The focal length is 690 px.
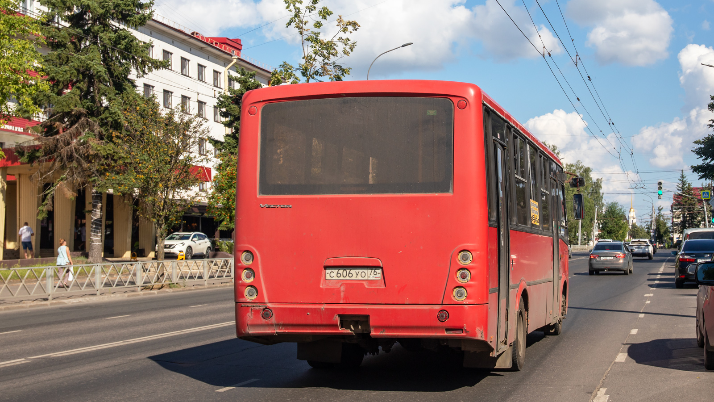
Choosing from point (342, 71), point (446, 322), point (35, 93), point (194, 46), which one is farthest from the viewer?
point (194, 46)

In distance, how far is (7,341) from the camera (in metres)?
11.5

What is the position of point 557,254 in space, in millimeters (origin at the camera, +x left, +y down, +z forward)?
(-3185, 856, 11016)

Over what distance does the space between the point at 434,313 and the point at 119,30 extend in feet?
98.2

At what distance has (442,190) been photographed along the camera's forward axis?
250 inches

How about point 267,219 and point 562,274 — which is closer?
point 267,219

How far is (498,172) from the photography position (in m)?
6.98

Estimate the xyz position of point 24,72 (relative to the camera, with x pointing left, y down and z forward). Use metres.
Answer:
(10.89, -4.21, 22.66)

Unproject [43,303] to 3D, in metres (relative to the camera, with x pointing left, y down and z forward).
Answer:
(8.65, 2.82, 19.06)

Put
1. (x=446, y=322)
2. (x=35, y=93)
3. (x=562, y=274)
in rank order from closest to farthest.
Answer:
1. (x=446, y=322)
2. (x=562, y=274)
3. (x=35, y=93)

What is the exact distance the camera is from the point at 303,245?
6613 mm

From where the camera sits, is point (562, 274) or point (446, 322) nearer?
point (446, 322)

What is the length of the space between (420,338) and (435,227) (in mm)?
1052

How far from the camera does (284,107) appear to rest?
6887 millimetres

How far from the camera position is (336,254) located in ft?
21.4

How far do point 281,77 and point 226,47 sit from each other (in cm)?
3506

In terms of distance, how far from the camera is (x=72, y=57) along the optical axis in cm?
3144

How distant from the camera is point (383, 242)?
6445 mm

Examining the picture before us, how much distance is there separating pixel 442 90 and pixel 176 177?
24.3m

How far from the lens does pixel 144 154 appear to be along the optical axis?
1152 inches

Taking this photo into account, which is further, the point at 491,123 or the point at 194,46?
the point at 194,46

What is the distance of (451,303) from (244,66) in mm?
57631

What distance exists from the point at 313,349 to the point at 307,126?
241cm
